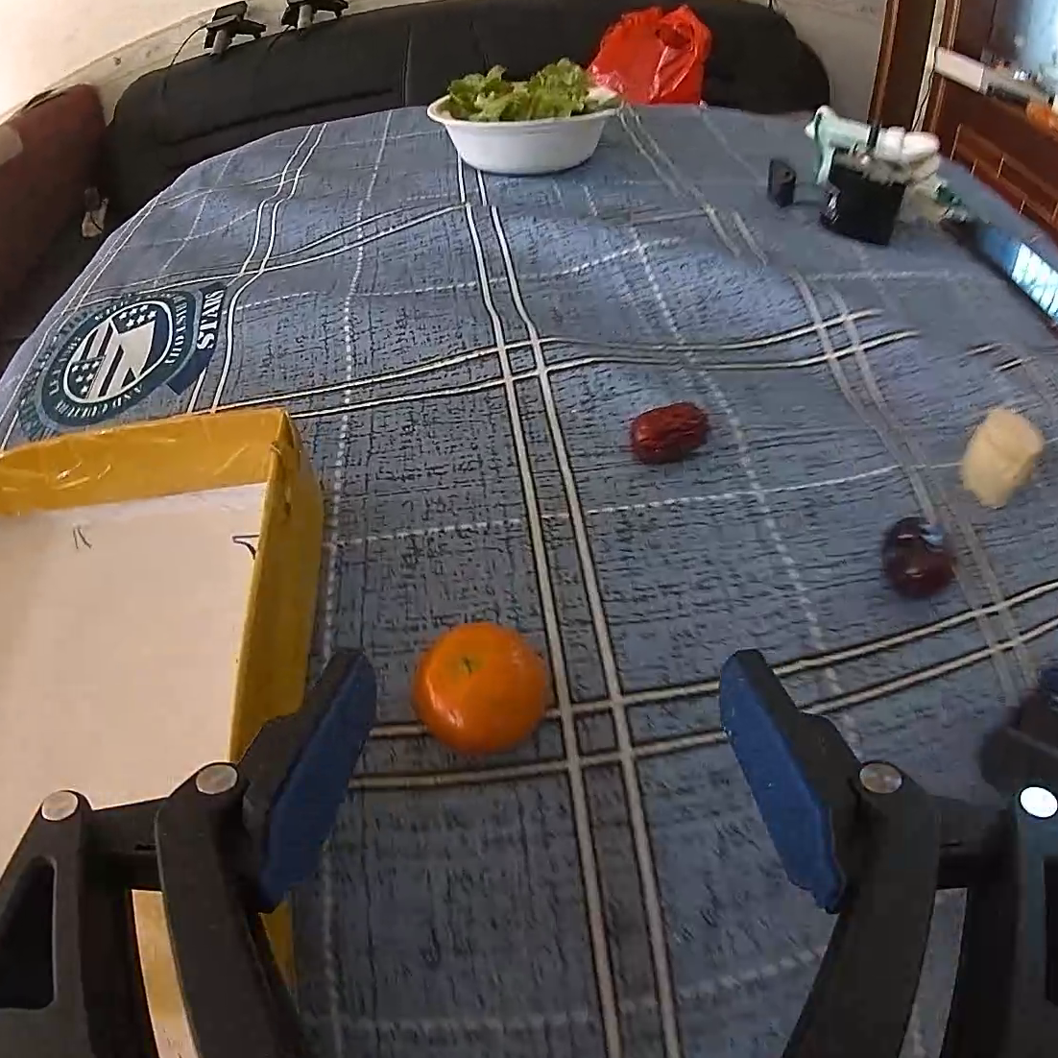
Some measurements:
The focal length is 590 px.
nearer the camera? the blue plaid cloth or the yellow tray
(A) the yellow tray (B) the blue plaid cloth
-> A
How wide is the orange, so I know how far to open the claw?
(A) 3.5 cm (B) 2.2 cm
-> A
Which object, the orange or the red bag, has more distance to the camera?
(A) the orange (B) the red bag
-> B
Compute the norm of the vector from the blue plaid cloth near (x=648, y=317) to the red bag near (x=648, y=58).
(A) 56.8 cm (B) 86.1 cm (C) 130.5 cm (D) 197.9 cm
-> B
